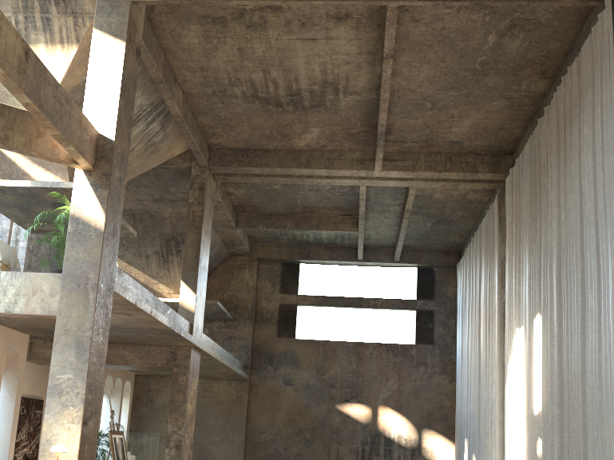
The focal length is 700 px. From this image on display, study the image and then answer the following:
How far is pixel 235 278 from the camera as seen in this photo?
27.9 metres

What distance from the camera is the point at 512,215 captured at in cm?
1765

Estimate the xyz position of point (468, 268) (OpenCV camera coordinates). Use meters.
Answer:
(5.52, 1.33, 24.12)

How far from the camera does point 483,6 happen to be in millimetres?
13111

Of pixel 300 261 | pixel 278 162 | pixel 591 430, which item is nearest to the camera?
pixel 591 430

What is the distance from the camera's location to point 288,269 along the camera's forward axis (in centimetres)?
2822

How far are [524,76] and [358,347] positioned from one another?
1437 cm

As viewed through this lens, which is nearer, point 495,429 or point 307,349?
point 495,429

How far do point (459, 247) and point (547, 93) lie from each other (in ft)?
39.5

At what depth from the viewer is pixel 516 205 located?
56.7 ft

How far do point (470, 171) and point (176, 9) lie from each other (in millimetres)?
8947

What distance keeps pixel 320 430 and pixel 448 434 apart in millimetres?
4823

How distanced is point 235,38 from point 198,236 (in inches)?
240

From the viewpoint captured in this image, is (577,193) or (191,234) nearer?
(577,193)

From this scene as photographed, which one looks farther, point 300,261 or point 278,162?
point 300,261

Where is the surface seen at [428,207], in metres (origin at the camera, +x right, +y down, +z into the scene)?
(3.95, -0.70, 23.19)

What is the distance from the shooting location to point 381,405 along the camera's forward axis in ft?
86.5

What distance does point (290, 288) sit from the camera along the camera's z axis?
91.8ft

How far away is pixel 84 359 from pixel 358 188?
12.8 m

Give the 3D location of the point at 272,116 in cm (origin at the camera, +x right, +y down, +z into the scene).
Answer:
(-85, -275, 1763)

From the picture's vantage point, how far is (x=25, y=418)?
1809 centimetres

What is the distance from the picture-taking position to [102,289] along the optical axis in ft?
36.6

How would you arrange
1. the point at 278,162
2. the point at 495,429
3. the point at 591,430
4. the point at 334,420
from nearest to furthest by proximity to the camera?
the point at 591,430
the point at 495,429
the point at 278,162
the point at 334,420
